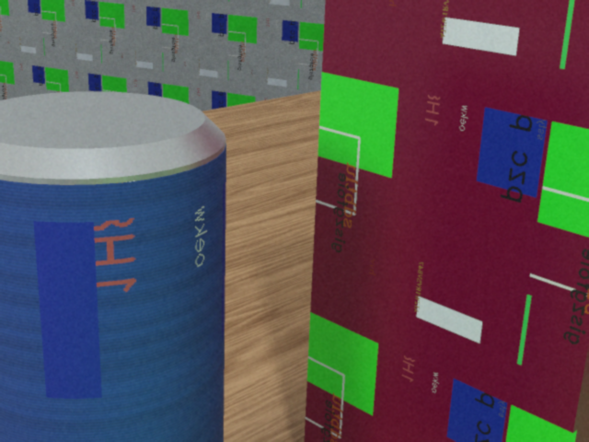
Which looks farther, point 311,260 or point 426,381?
point 311,260

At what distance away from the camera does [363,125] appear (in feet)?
0.730

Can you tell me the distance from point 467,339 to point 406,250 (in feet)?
0.088

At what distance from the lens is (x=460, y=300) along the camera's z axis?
213 mm

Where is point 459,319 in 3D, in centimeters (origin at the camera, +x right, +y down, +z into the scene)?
(4.1, 2.4, 21.5)

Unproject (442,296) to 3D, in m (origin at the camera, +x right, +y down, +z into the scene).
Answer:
(0.037, 0.019, 0.217)

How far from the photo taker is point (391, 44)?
21.0cm

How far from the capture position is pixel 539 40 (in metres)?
0.183

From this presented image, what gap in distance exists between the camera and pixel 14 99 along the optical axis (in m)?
0.176

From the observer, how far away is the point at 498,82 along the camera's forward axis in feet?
0.631

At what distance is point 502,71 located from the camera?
0.626 feet

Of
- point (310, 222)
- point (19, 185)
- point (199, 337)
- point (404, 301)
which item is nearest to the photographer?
point (19, 185)

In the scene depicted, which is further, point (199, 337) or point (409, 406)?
point (409, 406)

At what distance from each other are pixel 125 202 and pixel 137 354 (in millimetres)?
29

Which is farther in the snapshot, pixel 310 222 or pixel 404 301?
pixel 310 222

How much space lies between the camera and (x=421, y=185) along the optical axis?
0.701 ft

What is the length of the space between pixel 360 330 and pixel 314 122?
0.492 metres

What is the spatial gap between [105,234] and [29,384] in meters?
0.033

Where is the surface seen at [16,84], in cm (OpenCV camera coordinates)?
(-102.9, -50.5, 320.9)

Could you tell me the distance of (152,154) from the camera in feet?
0.489

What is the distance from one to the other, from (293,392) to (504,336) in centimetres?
13.6

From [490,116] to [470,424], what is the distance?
3.12 inches

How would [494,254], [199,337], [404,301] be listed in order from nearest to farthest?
[199,337], [494,254], [404,301]
